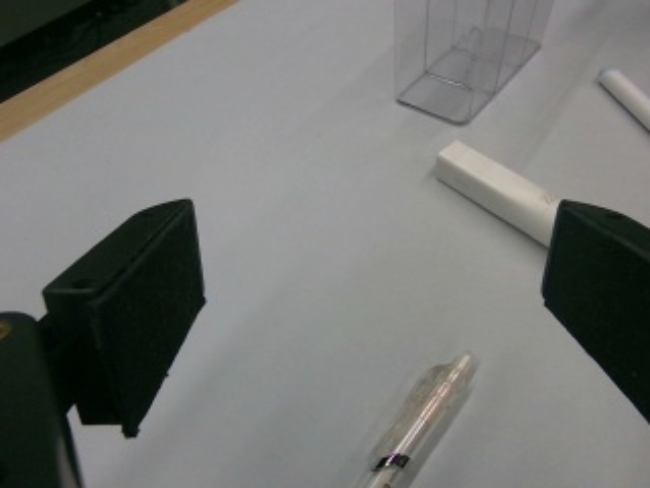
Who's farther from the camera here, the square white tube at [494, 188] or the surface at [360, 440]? the square white tube at [494, 188]
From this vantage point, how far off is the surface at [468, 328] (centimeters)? 21.3 cm
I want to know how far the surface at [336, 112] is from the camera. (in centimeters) 33.0 cm
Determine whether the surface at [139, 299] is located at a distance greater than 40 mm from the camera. yes
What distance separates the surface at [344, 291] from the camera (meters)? 0.235 m
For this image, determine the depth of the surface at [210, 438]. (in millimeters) 198 mm
